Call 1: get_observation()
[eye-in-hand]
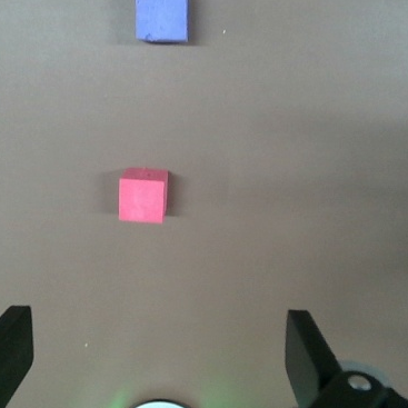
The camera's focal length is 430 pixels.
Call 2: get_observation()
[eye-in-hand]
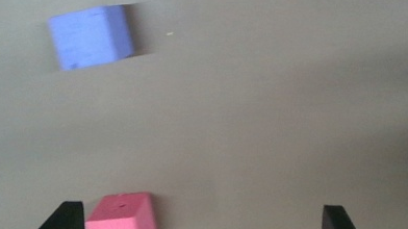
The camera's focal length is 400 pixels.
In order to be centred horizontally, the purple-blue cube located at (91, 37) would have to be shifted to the right.
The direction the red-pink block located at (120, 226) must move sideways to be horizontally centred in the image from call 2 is right.
